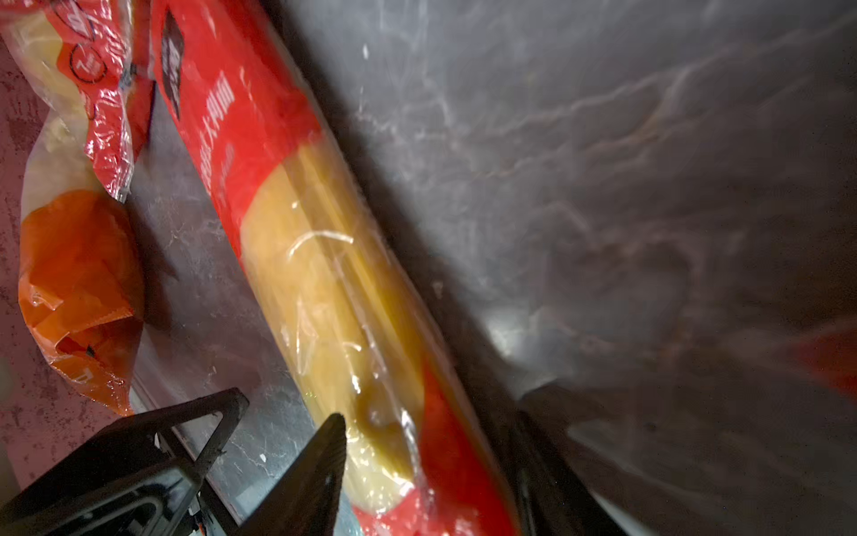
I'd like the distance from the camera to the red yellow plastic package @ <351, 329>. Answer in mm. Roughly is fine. 94 millimeters
